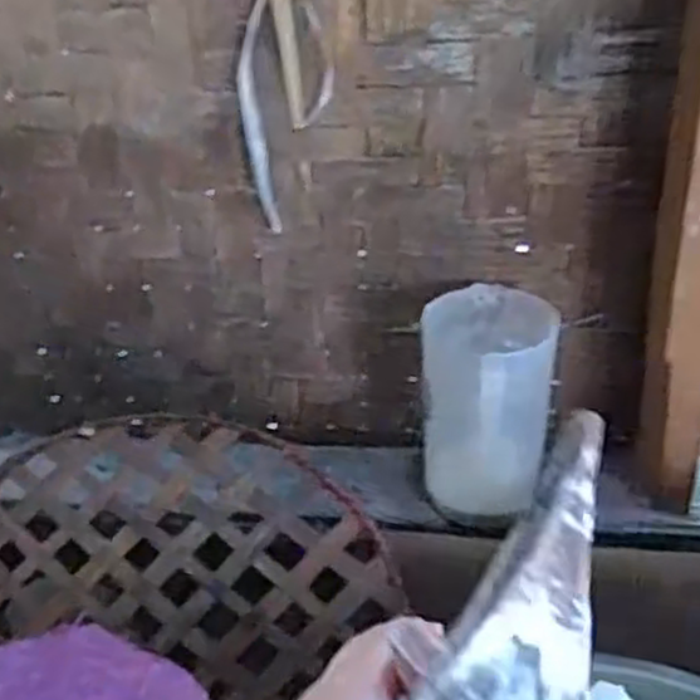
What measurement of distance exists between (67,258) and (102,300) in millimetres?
53

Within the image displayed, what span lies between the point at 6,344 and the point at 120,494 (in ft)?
0.917

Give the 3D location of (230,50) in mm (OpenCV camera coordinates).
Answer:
(-92, -227, 738)

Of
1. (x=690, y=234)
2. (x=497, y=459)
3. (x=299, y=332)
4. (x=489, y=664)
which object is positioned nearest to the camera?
(x=489, y=664)

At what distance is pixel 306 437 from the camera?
97.1 cm

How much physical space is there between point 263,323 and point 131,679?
403mm

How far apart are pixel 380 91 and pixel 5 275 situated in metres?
0.408

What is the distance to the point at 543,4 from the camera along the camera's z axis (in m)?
0.716

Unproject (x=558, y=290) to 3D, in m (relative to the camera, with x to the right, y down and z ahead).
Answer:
(0.179, -0.050, 0.845)

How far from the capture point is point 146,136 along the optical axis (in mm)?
791

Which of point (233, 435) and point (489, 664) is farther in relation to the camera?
point (233, 435)

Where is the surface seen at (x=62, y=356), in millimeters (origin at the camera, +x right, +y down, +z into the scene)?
(-294, 6, 966)

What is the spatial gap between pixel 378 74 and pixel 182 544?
1.296 feet

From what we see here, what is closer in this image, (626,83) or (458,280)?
(626,83)

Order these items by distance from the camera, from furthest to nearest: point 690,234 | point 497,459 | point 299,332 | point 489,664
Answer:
point 299,332 > point 497,459 > point 690,234 > point 489,664

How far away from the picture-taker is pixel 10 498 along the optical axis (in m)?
0.771

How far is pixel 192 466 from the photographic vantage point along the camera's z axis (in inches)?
30.29

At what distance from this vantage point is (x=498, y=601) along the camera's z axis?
0.991 feet

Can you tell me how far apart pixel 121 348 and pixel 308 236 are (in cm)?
23.9

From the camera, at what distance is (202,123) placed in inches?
30.47

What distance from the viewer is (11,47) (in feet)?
2.473

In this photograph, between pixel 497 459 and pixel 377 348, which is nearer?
pixel 497 459

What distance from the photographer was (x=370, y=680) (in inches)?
13.08
